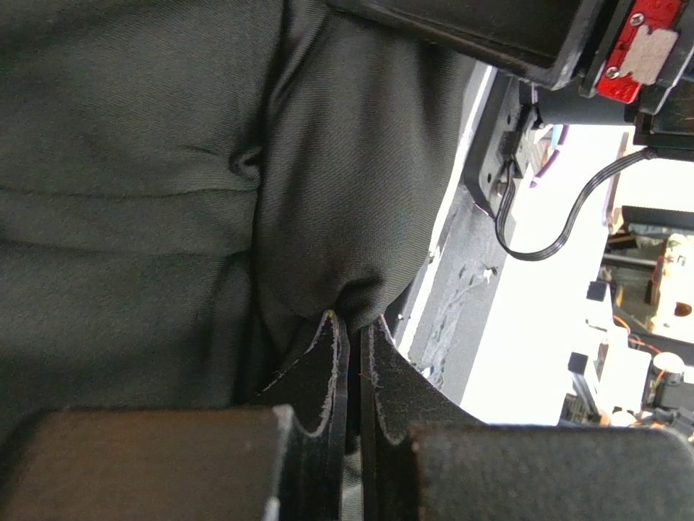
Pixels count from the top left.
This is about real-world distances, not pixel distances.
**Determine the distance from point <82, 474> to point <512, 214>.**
about 33.0cm

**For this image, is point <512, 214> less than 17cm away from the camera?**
no

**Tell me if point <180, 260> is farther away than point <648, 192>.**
no

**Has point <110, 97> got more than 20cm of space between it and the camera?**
no

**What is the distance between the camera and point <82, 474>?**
about 3.1cm

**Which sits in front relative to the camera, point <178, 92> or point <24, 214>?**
point <24, 214>

